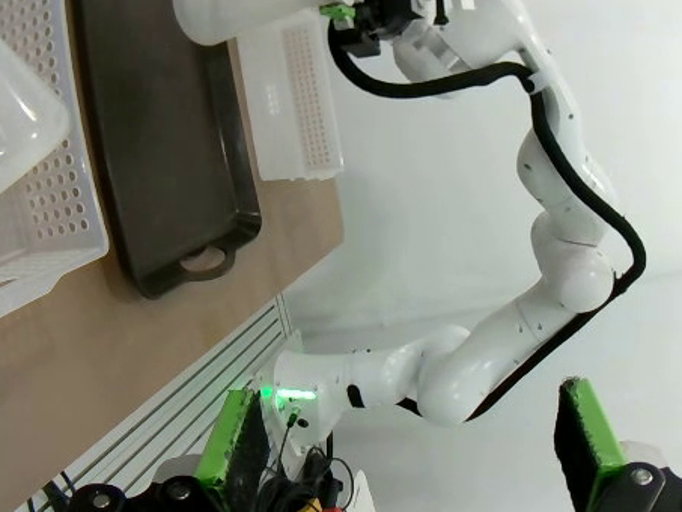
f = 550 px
the depth at the surface at <48, 380>?
0.38 m.

How far into the scene is the surface at <419, 199>, counting from the camera?
1.77 m.

Which sits in front relative to the camera, the surface at <163, 176> or the surface at <527, 485>?
The surface at <163, 176>.

